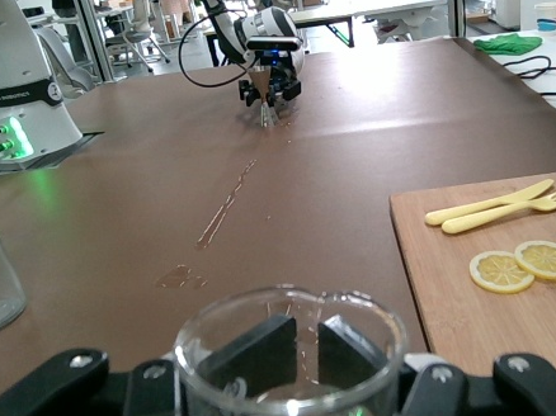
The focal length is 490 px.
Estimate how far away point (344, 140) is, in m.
0.868
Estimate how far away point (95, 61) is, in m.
1.606
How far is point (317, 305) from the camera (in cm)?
15.2
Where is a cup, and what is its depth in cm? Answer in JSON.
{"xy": [288, 369], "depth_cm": 13.1}
